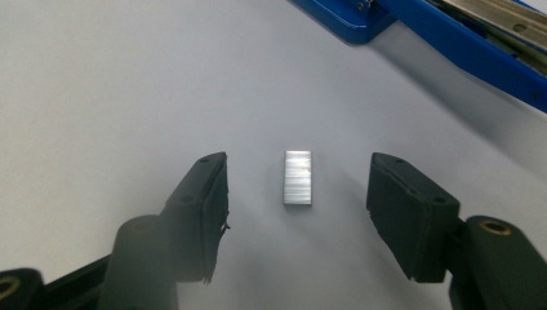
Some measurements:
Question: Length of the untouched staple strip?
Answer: 1 inch

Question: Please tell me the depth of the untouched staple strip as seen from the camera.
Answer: 5 inches

